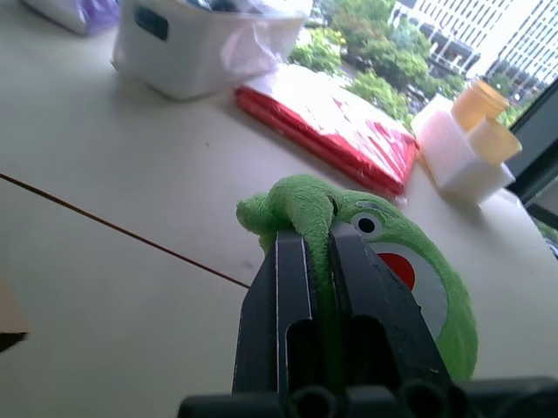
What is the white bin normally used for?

Storing and carrying items

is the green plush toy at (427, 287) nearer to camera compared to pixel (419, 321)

No.

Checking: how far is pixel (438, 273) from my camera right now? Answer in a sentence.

It's roughly 4.4 inches from the lens.

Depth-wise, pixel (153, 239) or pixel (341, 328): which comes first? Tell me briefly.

Pixel (341, 328).

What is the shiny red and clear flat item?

A plastic-wrapped package

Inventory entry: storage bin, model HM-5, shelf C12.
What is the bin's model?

The bin's model is HM-5.

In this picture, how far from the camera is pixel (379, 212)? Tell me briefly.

4.5 inches.

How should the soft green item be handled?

Grip it gently but firmly so the soft fabric isn't torn or dropped.

